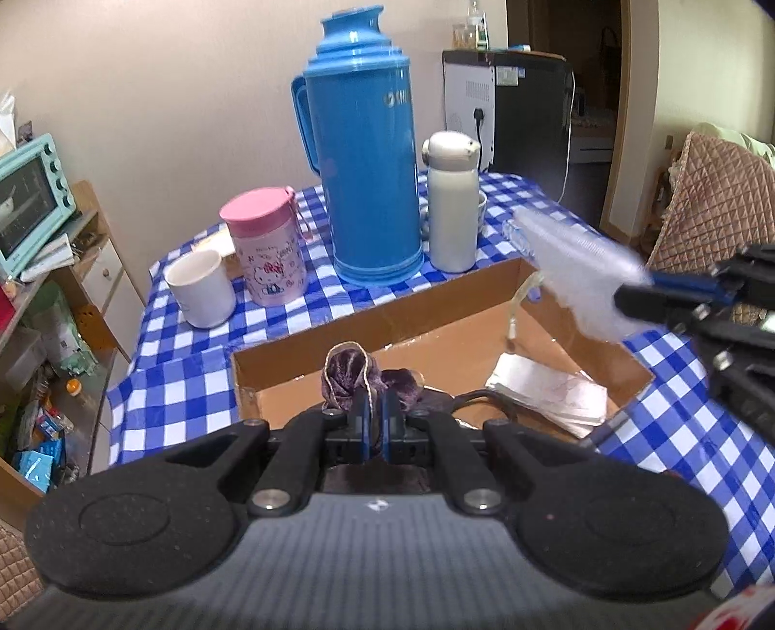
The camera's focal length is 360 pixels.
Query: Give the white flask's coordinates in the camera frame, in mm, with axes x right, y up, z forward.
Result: (95, 128, 432)
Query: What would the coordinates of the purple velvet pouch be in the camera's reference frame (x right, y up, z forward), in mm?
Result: (-14, -31, 162)
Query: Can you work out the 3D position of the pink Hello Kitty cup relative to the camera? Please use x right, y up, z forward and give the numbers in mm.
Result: (-130, 77, 419)
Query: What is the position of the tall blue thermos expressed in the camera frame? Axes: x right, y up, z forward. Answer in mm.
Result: (-15, 179, 375)
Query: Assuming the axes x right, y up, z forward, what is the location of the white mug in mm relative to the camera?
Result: (-218, 19, 412)
